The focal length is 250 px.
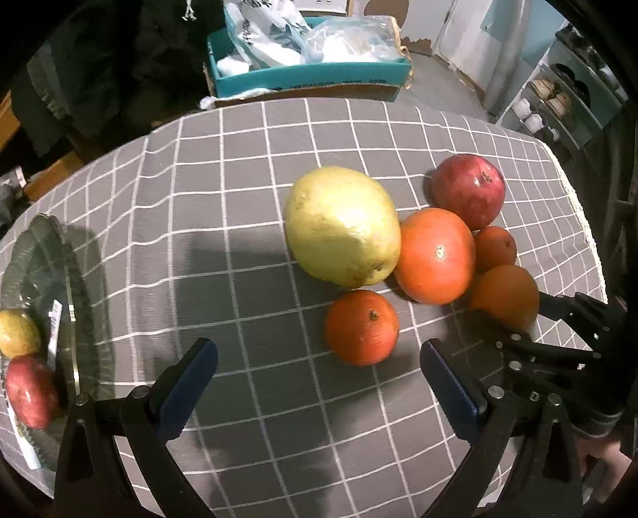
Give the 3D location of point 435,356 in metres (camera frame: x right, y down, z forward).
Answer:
(0.049, 0.037, 0.089)

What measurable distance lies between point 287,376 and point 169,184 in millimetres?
166

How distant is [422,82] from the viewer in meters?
0.904

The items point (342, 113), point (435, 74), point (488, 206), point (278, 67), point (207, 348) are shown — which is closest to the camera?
point (207, 348)

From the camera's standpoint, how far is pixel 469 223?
17.3cm

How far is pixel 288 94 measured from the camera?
31.3cm

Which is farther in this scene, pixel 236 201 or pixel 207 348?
pixel 236 201

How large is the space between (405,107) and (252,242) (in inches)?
8.37

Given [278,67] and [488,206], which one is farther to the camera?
[278,67]

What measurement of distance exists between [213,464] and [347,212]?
0.563 ft

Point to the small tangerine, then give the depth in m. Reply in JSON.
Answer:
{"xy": [362, 327], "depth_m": 0.125}

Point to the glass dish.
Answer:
(60, 255)

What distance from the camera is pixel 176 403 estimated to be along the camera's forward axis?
0.065m

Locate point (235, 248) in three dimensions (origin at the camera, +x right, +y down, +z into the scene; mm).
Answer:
(-56, -14, 160)

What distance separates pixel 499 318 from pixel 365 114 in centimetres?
21.4

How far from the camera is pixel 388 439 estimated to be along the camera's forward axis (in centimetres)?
13.5

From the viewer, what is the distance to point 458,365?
0.254 ft

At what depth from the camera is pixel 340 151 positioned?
0.200 metres

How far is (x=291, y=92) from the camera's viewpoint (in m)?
0.311
